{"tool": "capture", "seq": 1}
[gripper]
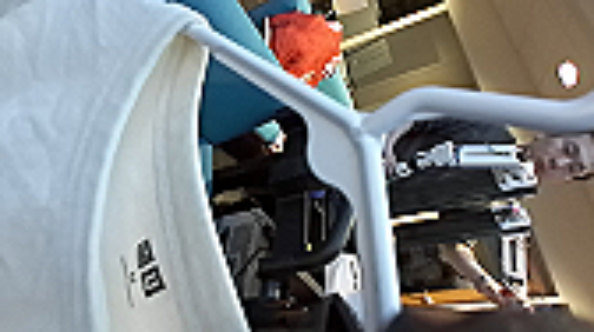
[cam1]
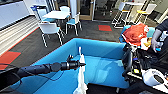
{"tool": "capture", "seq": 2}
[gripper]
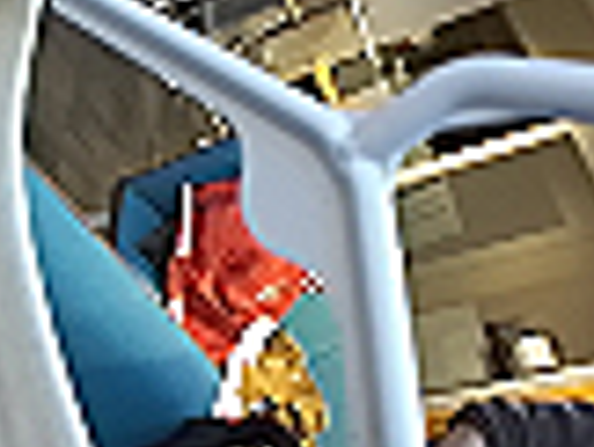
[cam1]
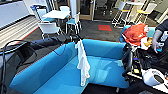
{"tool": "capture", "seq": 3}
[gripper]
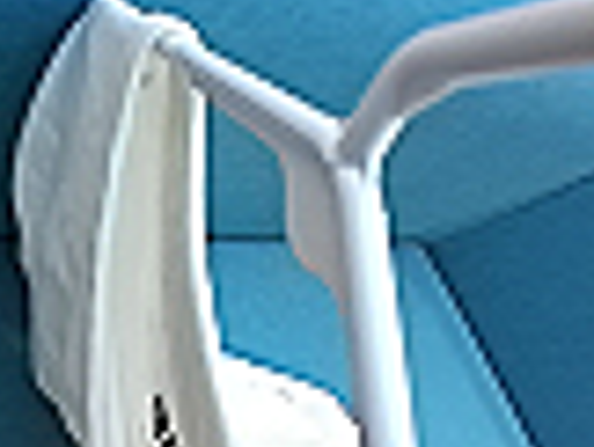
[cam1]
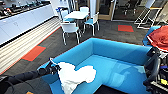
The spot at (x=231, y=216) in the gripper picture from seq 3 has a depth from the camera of 0.591 m.
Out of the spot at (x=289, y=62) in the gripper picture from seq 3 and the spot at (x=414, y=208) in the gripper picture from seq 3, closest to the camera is the spot at (x=289, y=62) in the gripper picture from seq 3.
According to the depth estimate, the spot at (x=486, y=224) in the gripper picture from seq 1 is 1.022 m from the camera.
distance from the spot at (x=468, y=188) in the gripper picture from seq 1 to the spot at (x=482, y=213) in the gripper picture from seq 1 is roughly 0.141 m
